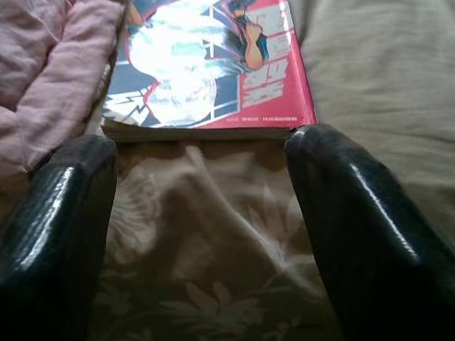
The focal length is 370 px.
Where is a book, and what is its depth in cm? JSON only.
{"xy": [211, 58], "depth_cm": 29.9}
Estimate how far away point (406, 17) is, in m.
0.329
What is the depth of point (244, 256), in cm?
23.3
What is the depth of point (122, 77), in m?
0.285
